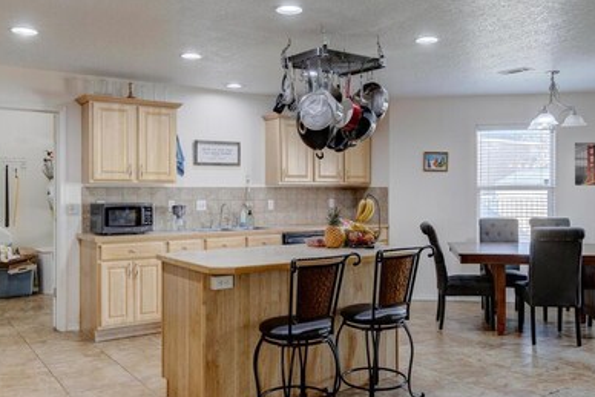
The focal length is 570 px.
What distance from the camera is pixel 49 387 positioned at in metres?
3.90

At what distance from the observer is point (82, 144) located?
17.9 ft

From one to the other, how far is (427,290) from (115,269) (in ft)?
11.8

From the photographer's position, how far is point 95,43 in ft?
14.2

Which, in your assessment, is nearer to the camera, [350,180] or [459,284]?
[459,284]

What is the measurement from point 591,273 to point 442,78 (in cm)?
233

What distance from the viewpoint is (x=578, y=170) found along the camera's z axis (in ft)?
21.3

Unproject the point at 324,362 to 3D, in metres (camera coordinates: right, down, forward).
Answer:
(0.17, 1.05, 3.68)

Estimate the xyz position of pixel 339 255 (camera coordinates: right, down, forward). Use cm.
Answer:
(24, 32, 325)

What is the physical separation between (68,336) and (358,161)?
11.9 feet

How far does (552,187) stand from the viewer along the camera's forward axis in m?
6.59

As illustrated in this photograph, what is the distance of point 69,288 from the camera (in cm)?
546

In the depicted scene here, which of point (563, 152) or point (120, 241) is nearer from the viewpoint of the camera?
point (120, 241)

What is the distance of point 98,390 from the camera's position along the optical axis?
3.83 metres

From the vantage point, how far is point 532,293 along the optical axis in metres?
4.82

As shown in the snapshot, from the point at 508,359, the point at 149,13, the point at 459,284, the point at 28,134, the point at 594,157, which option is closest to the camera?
the point at 149,13

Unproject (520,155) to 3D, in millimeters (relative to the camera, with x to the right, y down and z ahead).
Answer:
(2635, -508, 6691)

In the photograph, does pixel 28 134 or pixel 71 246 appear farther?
pixel 28 134

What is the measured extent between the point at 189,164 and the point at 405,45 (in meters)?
2.80

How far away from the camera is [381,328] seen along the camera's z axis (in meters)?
3.36

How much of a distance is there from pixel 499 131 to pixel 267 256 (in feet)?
14.1

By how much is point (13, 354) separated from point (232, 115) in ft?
10.5

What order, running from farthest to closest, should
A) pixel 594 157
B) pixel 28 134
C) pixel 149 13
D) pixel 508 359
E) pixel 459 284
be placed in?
pixel 28 134, pixel 594 157, pixel 459 284, pixel 508 359, pixel 149 13
